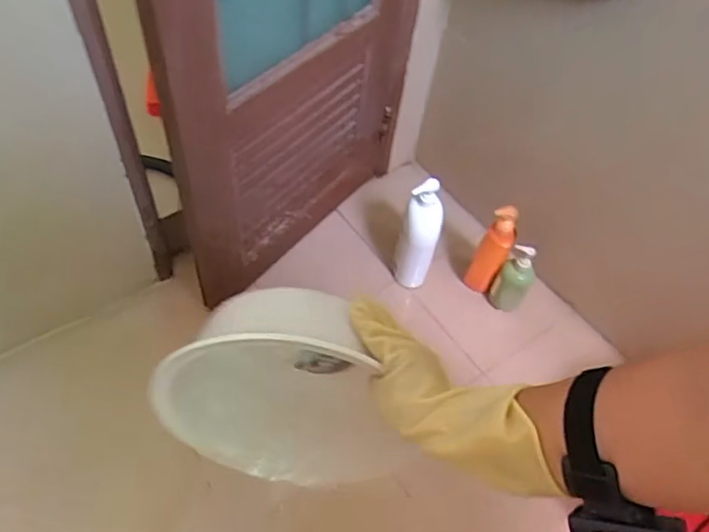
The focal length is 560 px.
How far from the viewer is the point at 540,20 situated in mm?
1190

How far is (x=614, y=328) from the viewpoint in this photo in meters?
1.378

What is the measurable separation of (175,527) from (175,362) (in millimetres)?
624

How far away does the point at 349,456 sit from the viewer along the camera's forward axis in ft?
2.371

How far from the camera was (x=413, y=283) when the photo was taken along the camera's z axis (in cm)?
135.4

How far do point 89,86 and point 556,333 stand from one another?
42.80 inches

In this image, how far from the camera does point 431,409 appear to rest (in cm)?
46.1

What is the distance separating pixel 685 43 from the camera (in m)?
1.031

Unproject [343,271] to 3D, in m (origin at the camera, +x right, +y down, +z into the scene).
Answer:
(-0.029, 0.014, 1.350)

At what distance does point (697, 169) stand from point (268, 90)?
0.890 meters

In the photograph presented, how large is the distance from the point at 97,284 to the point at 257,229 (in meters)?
0.378

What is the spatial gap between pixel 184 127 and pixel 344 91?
46.0 centimetres

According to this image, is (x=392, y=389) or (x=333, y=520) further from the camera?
(x=333, y=520)

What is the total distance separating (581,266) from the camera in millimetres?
1358

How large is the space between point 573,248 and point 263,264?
733 millimetres

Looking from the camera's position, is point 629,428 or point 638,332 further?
point 638,332

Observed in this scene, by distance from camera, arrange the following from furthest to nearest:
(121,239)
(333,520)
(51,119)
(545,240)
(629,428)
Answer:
(545,240) → (121,239) → (333,520) → (51,119) → (629,428)

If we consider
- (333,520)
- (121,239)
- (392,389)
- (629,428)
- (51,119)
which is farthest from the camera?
(121,239)

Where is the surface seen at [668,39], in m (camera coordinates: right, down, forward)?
(0.558, -0.404, 1.020)

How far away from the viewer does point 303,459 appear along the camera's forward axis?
2.341 feet

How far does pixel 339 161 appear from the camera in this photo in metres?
1.368

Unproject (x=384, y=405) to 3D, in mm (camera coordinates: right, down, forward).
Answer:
(26, 122, 489)

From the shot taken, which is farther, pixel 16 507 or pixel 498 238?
pixel 498 238
